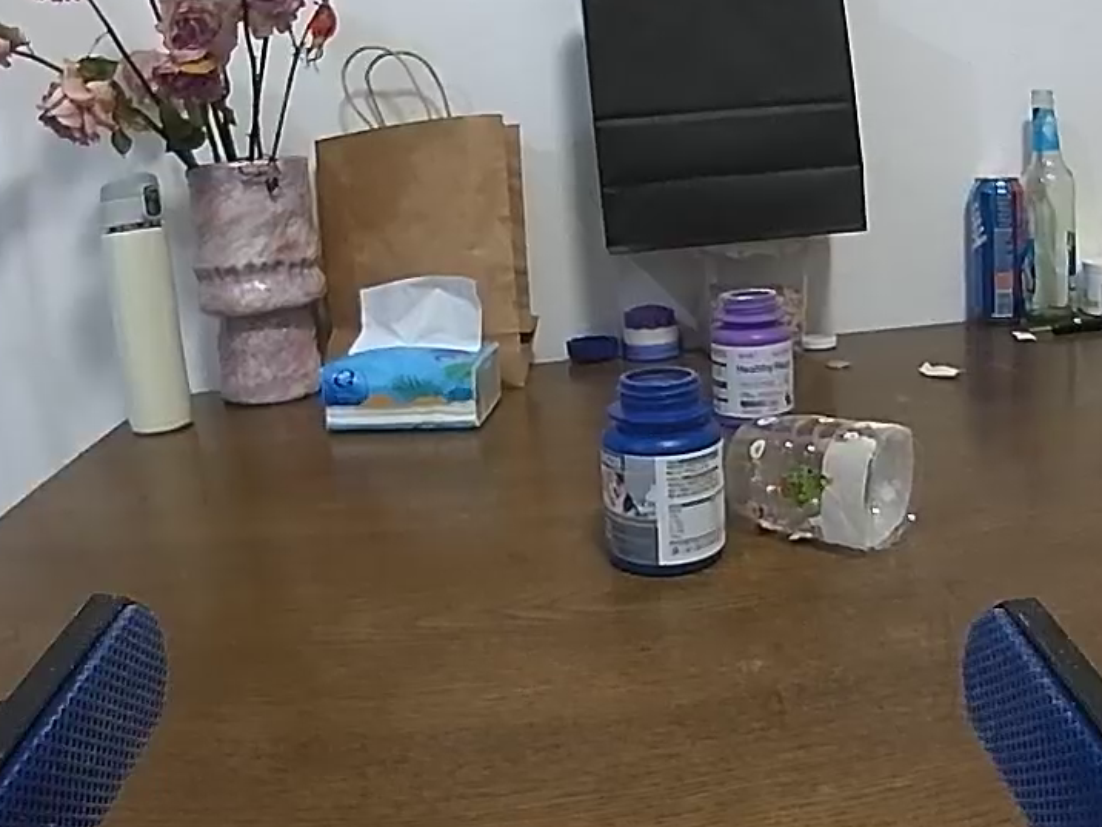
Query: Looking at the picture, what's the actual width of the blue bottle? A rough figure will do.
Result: 61 millimetres
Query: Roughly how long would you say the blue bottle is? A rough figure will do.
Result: 106 millimetres
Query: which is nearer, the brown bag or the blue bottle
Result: the blue bottle
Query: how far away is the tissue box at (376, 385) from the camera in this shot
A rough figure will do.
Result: 763 millimetres
